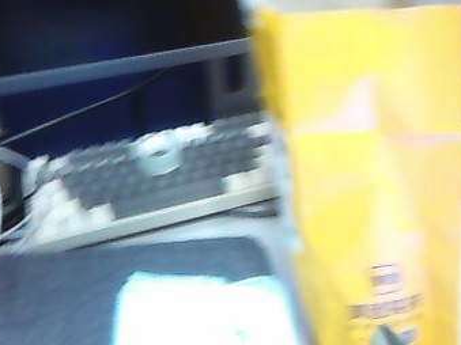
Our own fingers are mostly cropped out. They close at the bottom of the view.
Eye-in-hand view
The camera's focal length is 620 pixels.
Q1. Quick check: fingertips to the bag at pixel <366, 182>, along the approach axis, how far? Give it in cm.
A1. 21.6cm

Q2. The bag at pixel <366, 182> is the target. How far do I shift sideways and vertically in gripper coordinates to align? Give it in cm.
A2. right: 9.7cm, then down: 13.7cm

